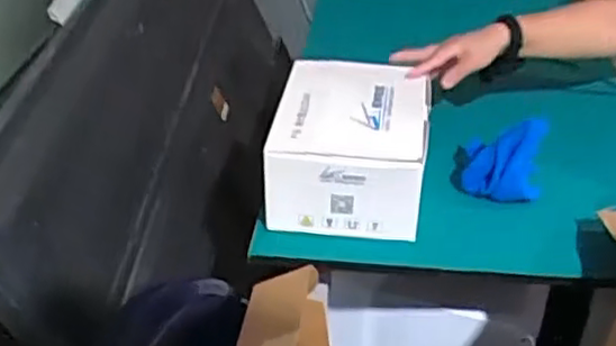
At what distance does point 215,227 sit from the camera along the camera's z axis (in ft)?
4.181

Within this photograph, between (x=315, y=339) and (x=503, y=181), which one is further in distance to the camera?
(x=503, y=181)

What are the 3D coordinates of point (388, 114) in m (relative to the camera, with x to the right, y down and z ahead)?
(0.105, -0.074, 1.004)

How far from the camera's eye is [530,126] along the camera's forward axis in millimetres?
1042

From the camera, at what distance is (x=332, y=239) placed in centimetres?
100.7

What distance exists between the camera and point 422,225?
996 mm

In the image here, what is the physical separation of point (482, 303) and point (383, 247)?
270 mm

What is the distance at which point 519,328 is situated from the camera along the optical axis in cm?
113.5

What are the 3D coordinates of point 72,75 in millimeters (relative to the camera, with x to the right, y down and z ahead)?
(-397, -160, 1343)

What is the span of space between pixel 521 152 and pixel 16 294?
67.8cm

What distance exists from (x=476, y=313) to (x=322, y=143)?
419 mm

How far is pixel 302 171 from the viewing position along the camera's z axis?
37.79 inches

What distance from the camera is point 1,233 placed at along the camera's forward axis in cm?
95.2

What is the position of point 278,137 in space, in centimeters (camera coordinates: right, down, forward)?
(-3.6, -4.1, 95.4)

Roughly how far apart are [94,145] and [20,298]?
0.468 m

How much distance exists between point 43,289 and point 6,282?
0.051 metres

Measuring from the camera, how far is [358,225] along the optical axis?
991 millimetres

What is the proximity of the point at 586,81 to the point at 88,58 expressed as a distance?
2.776 ft

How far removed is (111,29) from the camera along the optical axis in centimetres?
135.5

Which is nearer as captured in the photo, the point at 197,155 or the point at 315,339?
the point at 315,339

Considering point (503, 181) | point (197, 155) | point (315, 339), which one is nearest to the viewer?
point (315, 339)

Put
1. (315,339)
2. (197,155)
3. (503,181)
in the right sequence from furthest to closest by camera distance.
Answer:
1. (197,155)
2. (503,181)
3. (315,339)

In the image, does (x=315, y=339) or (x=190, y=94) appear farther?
(x=190, y=94)
